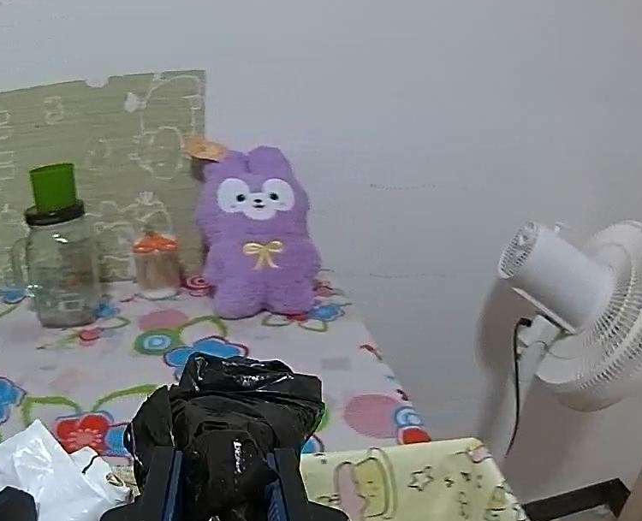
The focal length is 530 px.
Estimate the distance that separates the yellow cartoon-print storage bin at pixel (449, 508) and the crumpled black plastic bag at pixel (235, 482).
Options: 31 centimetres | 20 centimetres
20 centimetres
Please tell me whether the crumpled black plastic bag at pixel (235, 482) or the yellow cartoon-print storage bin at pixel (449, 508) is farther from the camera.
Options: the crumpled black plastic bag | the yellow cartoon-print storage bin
the yellow cartoon-print storage bin
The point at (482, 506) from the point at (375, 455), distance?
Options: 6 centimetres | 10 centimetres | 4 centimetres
6 centimetres
